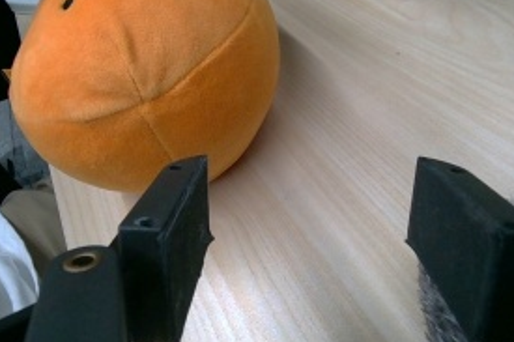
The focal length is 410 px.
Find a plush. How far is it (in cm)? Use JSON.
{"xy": [142, 85], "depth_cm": 14.2}
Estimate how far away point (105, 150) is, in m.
0.150
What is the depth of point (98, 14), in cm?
14.0
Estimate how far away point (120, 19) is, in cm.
14.0
